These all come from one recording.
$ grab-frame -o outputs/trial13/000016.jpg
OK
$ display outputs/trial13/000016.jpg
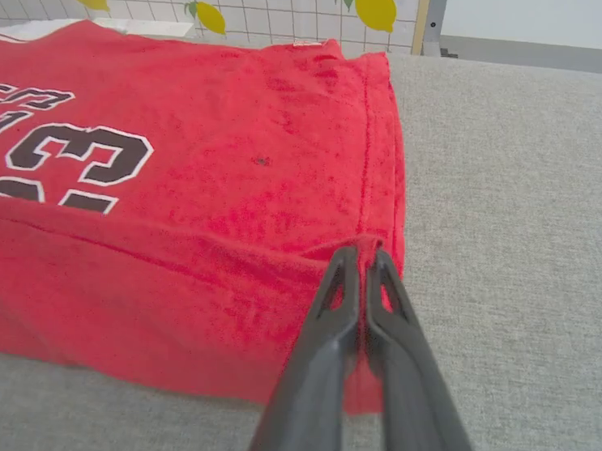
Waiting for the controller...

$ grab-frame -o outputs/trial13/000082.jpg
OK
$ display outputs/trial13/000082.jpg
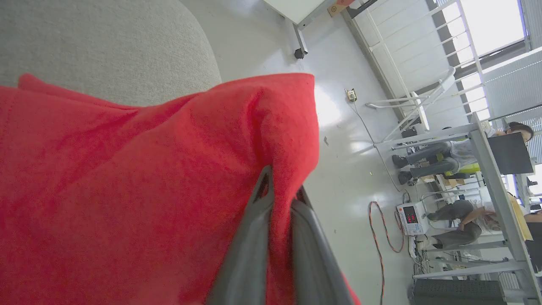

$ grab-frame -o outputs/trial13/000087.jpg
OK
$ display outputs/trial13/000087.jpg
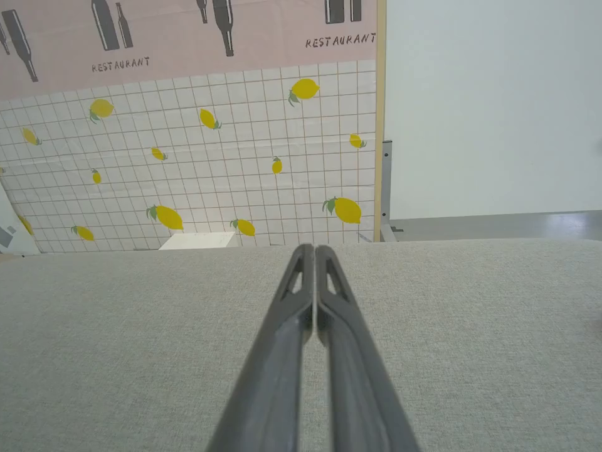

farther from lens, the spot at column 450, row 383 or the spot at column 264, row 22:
the spot at column 264, row 22
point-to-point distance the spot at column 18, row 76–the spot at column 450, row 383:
1.271 metres
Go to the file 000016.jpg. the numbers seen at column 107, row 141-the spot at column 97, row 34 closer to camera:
the numbers seen at column 107, row 141
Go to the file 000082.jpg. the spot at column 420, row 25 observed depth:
2.692 metres
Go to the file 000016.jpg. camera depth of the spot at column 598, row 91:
0.298 metres
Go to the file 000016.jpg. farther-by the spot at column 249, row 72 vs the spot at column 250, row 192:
0.081 metres
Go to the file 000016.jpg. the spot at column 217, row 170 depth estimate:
0.230 metres
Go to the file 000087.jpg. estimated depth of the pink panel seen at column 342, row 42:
0.770 metres
